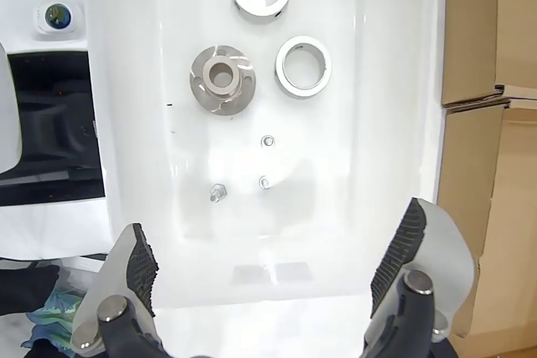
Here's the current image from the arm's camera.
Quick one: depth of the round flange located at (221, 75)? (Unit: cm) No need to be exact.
21cm from the camera.
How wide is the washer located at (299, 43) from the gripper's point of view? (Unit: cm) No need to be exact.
About 5cm.
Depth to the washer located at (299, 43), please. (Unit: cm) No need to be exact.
Maybe 22cm.
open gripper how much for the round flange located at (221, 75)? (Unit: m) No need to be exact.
0.05m
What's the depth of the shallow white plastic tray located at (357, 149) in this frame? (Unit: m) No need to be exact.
Around 0.25m.
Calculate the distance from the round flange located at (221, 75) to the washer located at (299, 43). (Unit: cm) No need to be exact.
7cm
